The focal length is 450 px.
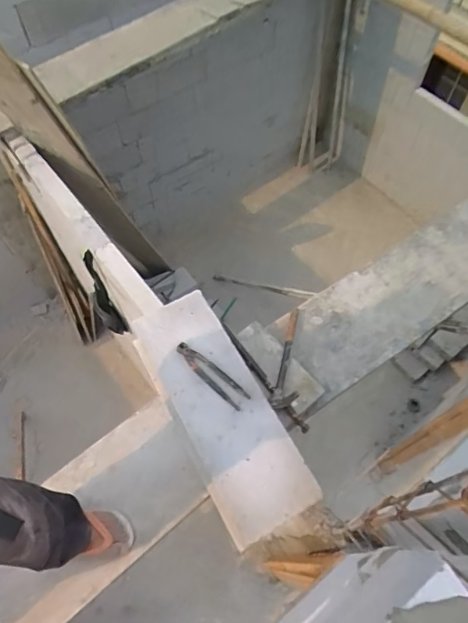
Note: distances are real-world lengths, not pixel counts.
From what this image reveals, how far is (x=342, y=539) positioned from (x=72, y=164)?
2010mm

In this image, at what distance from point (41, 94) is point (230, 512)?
5.559ft

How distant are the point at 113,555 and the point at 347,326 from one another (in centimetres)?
96.3

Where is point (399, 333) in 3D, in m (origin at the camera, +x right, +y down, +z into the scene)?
(0.544, 0.071, 1.486)

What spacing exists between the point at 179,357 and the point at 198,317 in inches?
4.56

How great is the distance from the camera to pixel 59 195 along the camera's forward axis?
6.483 feet

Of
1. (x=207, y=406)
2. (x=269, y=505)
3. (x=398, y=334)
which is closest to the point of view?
(x=269, y=505)

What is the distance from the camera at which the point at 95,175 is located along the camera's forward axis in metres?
2.31

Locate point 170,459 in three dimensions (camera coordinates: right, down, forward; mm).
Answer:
(-176, 412, 1256)

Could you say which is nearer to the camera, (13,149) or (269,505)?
(269,505)

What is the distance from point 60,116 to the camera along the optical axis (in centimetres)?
188.0

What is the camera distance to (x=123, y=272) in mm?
1711

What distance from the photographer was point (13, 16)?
2.33 meters

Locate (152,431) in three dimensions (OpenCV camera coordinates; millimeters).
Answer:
(-227, 333, 1259)

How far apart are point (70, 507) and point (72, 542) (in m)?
0.08

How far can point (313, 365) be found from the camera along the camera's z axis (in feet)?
4.71

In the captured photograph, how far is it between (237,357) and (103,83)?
5.700 ft

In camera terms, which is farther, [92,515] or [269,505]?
[92,515]

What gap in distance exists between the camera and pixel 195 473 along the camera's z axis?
121.9cm

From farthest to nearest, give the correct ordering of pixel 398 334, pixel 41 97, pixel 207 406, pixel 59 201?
pixel 59 201 → pixel 41 97 → pixel 398 334 → pixel 207 406

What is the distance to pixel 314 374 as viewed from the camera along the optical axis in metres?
1.41

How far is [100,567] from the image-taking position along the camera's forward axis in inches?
43.36

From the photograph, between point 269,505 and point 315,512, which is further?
point 315,512
